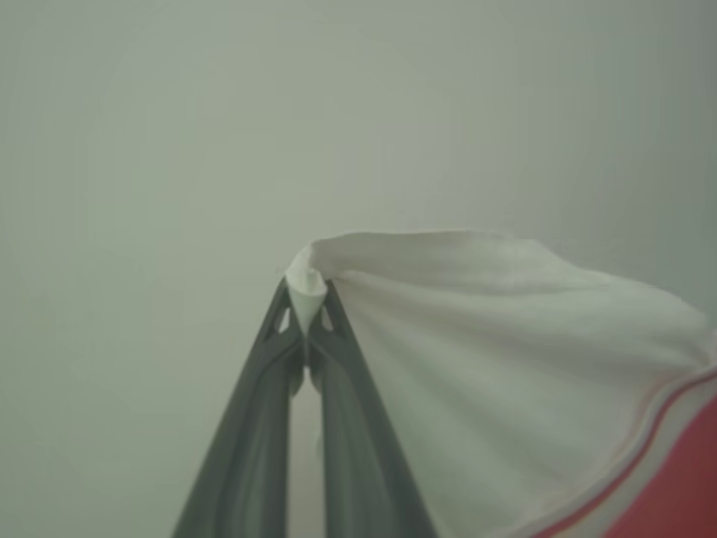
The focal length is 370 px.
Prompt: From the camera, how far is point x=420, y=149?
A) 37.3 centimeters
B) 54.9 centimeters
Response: A) 37.3 centimeters

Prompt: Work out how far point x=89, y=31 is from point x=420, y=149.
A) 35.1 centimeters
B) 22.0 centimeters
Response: A) 35.1 centimeters

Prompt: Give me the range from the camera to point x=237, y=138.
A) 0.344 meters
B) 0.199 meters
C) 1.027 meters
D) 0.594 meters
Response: A) 0.344 meters

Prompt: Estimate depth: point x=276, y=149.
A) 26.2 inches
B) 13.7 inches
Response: B) 13.7 inches

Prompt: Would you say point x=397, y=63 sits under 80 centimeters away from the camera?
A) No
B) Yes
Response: B) Yes

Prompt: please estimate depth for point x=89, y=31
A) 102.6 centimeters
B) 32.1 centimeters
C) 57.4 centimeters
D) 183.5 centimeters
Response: B) 32.1 centimeters

